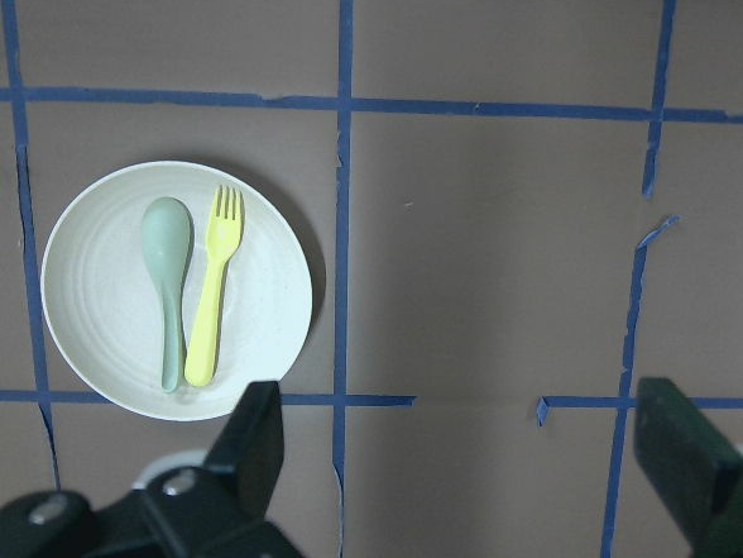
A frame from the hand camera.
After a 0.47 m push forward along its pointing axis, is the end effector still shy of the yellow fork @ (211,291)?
nope
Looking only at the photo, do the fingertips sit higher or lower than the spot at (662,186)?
The fingertips are lower in the photo.
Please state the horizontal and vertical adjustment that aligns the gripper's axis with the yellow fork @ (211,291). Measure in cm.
Go 17.3 cm to the left and 5.1 cm down.
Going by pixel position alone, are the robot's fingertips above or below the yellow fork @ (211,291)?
The robot's fingertips appear below the yellow fork @ (211,291) in the image.
